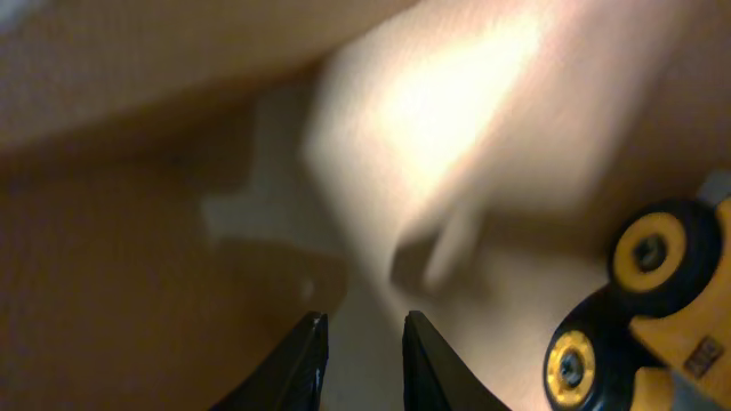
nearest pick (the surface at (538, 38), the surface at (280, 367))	The surface at (280, 367).
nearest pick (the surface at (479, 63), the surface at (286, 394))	The surface at (286, 394).
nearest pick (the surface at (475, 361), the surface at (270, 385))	The surface at (270, 385).
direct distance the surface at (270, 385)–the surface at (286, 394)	3 mm.
